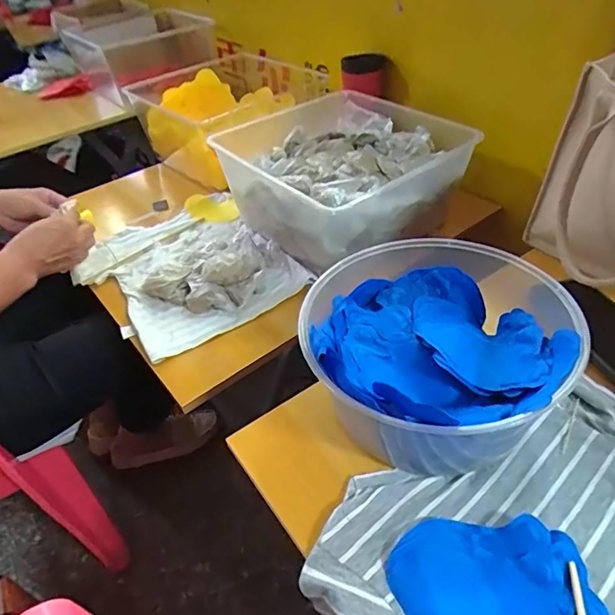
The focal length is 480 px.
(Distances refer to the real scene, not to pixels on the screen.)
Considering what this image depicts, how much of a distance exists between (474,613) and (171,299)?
19.89 inches

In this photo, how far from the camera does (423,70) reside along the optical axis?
0.881 metres

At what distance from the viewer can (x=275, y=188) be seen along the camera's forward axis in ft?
2.035

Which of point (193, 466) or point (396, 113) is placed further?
point (193, 466)

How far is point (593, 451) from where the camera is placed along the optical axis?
1.340 feet

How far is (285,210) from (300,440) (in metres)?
0.326

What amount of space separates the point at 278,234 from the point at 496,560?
50.8 cm

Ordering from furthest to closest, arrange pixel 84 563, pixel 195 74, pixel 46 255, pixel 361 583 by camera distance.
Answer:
pixel 195 74
pixel 84 563
pixel 46 255
pixel 361 583

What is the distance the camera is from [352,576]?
350 mm

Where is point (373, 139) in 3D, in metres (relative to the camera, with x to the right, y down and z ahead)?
(0.108, -0.275, 0.789)

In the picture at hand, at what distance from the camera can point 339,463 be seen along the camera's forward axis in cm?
43.7

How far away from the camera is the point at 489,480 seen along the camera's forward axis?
394 mm

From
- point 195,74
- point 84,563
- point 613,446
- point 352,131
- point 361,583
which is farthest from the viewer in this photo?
point 195,74

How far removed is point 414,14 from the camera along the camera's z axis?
0.797 meters

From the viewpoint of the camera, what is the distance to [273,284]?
68.4 cm

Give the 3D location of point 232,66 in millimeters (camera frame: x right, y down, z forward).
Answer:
(-188, -605, 1212)

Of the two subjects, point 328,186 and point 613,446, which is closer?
point 613,446

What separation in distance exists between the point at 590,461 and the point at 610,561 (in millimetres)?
81

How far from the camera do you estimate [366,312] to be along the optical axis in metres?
0.483

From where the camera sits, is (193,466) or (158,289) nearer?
(158,289)

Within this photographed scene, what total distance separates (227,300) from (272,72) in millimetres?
736

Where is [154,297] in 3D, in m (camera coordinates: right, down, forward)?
(-0.213, -0.014, 0.672)

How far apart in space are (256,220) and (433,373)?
441mm
